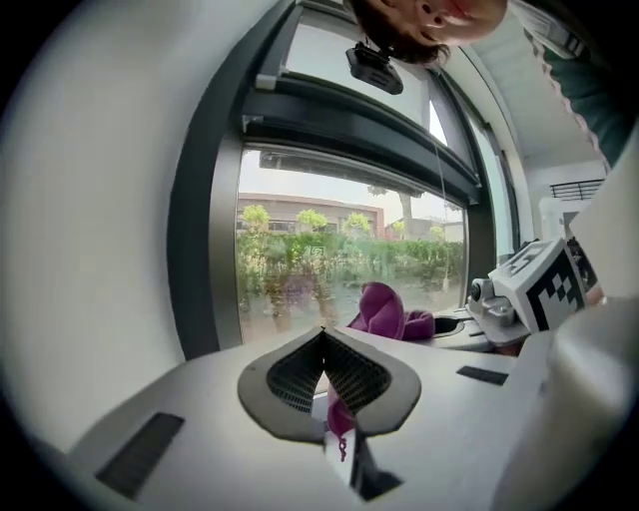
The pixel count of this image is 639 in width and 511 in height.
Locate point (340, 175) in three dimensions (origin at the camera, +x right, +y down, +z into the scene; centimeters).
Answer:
(4.4, -17.2, 30.2)

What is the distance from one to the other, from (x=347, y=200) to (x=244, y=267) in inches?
9.92

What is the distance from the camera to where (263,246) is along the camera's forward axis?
26.6 cm

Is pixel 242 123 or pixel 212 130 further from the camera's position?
pixel 242 123

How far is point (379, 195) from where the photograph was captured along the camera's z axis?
0.341m

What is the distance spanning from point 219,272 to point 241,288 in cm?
10.3

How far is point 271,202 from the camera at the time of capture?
26.5 cm

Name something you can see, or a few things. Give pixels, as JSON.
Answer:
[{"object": "bunched purple cloth", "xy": [386, 311]}]

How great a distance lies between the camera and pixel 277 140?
0.230 m

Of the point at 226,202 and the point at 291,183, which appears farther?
the point at 291,183

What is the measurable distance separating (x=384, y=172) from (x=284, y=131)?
0.788 feet

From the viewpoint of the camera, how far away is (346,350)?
75mm

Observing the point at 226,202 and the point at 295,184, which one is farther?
the point at 295,184

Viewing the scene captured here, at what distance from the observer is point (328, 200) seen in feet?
0.993

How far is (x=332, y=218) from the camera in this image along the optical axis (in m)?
0.310

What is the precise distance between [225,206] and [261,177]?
0.367ft

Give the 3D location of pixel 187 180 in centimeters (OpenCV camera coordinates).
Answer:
(-13.5, -7.6, 11.4)

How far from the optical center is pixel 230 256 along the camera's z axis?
0.682 feet
